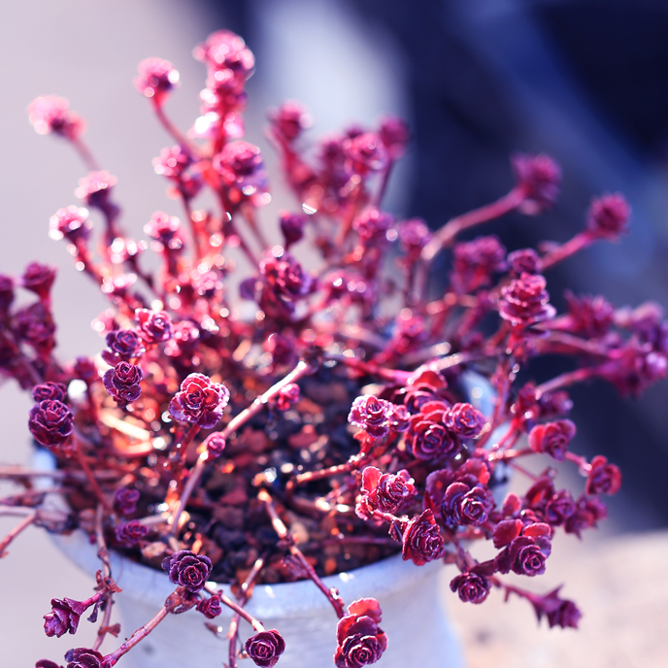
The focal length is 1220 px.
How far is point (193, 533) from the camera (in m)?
0.285
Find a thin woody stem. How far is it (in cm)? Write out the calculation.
Pixel: (232, 429)
Edges: (170, 524), (300, 361)
Span in pixels = √((300 − 170)² + (524 − 361)²) = 208 px
Real span ≈ 4.5 cm
Depth = focal length × real span ÷ span in pixels = 1220 × 4.5 ÷ 208 = 26.4 cm
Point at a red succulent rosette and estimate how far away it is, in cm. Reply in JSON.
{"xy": [360, 636], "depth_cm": 23.4}
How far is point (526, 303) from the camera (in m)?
0.257
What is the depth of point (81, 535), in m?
0.284
